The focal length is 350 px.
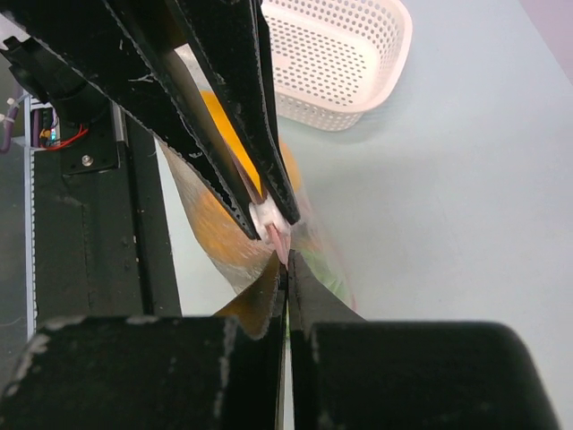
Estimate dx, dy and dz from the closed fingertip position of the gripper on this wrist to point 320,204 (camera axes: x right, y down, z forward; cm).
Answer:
(4.5, -2.5, 32.9)

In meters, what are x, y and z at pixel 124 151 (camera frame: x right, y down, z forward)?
(-0.223, -0.079, 0.476)

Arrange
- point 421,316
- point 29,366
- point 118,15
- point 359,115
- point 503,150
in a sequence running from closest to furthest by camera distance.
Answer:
point 29,366
point 118,15
point 421,316
point 359,115
point 503,150

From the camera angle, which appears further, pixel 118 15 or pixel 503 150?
pixel 503 150

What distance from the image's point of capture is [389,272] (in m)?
0.453

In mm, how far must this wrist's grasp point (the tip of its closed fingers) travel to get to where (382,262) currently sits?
337

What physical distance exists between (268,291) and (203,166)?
0.136 ft

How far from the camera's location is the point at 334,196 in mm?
485

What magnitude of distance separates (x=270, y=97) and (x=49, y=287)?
16.62 inches

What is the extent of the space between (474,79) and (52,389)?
2.277 feet

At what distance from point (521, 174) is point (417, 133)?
0.563 feet

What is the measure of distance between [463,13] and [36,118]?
73.7cm

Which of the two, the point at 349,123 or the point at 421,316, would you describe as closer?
the point at 421,316

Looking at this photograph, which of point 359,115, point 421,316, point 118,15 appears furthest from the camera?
point 359,115

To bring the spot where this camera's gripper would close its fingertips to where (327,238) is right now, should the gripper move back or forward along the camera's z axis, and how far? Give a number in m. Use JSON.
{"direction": "forward", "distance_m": 0.313}

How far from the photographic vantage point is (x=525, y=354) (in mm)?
32

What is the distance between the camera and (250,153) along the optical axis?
0.106m

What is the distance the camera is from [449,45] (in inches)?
24.05

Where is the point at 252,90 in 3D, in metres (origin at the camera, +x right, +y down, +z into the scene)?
(-0.009, -0.032, 0.093)

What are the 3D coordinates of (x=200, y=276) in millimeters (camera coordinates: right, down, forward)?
(-109, 82, 432)

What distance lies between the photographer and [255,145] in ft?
0.340

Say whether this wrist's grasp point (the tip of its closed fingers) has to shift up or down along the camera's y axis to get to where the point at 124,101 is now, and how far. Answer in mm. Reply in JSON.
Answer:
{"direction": "up", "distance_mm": 44}

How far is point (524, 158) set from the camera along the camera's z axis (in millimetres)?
538

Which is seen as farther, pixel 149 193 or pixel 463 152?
pixel 463 152

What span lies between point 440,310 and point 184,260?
0.331m

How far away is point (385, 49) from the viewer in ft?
1.787

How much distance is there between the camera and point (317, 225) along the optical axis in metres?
0.468
